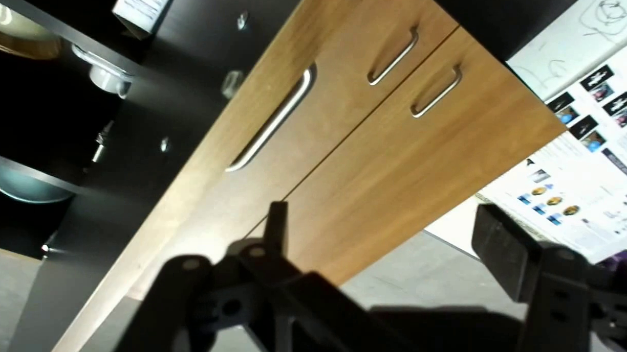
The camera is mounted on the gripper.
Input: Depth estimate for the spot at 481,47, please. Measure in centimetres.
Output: 58
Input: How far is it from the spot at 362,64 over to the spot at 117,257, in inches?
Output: 19
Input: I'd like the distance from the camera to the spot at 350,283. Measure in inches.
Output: 72
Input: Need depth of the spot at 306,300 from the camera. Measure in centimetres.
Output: 9
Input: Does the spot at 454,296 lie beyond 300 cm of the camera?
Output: no
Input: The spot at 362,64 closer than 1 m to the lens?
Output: yes
